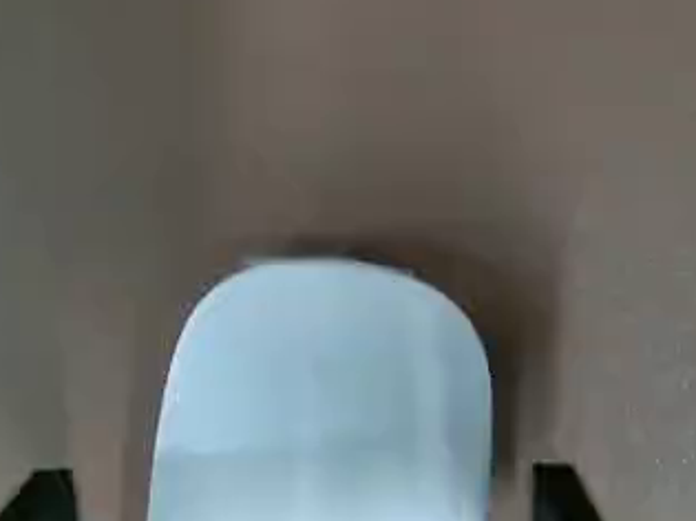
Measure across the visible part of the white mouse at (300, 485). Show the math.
True span ≈ 5.7 cm
Edges: (153, 477), (486, 497)
Span in the image = √((486 - 153)² + (497 - 477)²) = 334 px
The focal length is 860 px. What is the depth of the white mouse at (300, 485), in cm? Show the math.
Depth = focal length × true span / span in the image = 860 × 5.7 / 334 = 14.7 cm
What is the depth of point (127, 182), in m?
0.161
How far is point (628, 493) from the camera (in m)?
0.163
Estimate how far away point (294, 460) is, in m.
0.144
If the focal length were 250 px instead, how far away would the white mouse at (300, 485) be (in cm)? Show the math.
Depth = focal length × true span / span in the image = 250 × 5.7 / 334 = 4.3 cm
